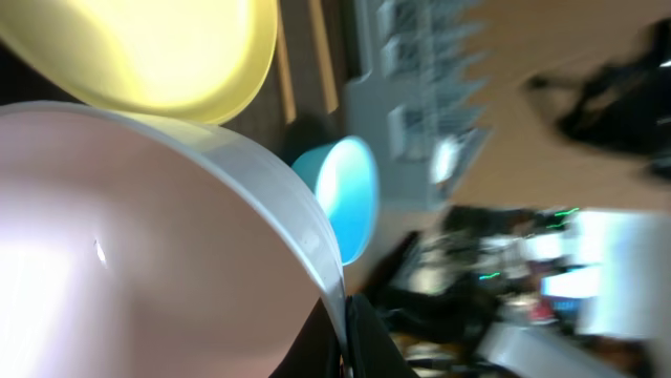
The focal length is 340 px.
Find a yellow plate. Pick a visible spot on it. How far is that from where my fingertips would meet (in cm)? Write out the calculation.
Where the fingertips would meet: pixel (334, 310), depth ≈ 9.5 cm
Yellow plate: pixel (169, 58), depth ≈ 21.1 cm
Forward = object depth − fingertip depth = 21.1 − 9.5 = 11.6 cm
Right of the fingertips ≈ -10.4 cm
Down from the fingertips ≈ -11.6 cm
Total distance = √(forward² + right² + down²) = √(11.6² + (-10.4)² + (-11.6)²) = 19.4 cm
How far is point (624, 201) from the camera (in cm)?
76.9
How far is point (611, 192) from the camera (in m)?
0.775
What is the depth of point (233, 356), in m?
0.137
